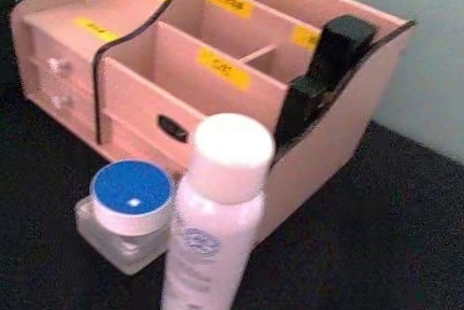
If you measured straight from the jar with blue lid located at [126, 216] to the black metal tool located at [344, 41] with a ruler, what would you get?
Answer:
I get 6.9 inches.
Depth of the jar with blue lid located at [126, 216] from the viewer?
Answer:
The depth is 10.2 inches.
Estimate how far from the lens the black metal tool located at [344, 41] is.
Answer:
Depth: 10.4 inches.
